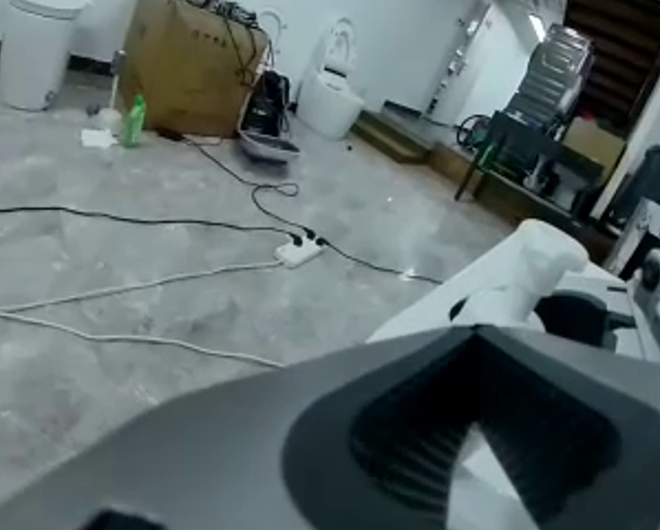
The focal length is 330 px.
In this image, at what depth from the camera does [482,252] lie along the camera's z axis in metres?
1.978

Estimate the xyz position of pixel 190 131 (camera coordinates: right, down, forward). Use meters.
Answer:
(-0.803, -0.679, 1.817)

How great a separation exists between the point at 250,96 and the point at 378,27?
1911mm

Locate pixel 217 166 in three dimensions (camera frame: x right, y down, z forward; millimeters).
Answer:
(-578, -458, 1696)

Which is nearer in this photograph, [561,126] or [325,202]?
[325,202]

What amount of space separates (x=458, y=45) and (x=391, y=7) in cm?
156.9

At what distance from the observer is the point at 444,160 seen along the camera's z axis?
3140 millimetres

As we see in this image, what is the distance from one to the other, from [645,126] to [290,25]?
3343mm

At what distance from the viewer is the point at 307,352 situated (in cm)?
103.7

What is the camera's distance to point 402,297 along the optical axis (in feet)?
4.569

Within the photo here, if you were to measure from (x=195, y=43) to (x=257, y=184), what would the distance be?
0.770 m

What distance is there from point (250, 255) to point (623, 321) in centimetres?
123.0

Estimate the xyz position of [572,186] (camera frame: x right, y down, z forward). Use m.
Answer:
(2.174, -0.627, 2.420)

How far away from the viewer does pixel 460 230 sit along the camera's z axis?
217.4 cm

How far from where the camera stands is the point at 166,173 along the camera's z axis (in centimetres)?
147.0

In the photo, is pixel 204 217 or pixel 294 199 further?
pixel 294 199

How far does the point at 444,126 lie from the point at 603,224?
9.802ft

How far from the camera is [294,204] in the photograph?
169.3cm

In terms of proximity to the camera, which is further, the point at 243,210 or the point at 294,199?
the point at 294,199

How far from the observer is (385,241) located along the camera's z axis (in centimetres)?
171.8

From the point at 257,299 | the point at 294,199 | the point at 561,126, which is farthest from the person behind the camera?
the point at 561,126

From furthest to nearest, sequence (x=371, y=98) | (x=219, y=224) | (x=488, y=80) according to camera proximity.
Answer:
(x=488, y=80) > (x=371, y=98) > (x=219, y=224)

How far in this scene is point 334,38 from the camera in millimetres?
2587
